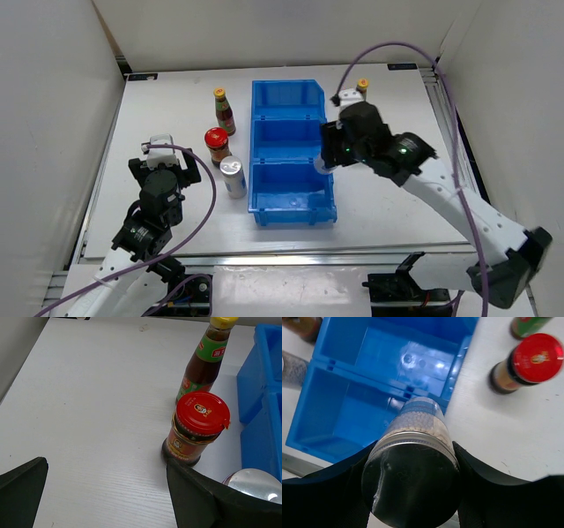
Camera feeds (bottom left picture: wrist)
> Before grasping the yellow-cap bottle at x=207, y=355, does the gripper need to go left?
Nope.
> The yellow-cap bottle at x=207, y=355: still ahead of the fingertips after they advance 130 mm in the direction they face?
Yep.
